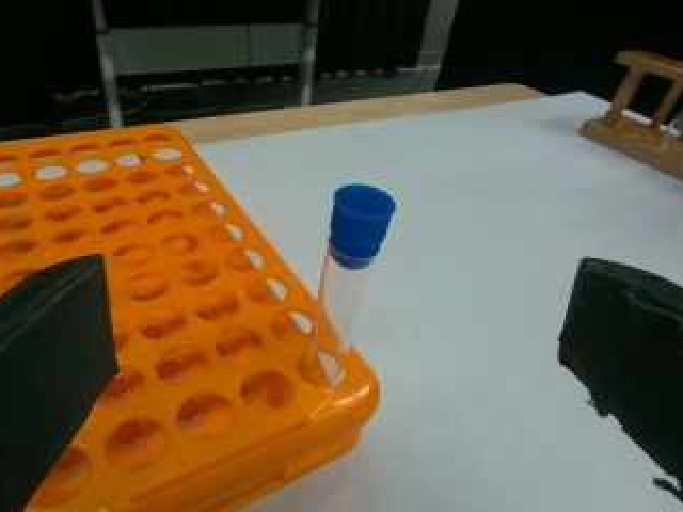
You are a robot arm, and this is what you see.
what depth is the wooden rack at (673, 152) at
Roughly 44.3 cm
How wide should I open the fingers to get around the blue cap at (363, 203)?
Roughly 1.5 cm
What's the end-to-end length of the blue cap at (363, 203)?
Roughly 2.0 cm
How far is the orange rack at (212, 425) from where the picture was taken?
Roughly 15.2 cm
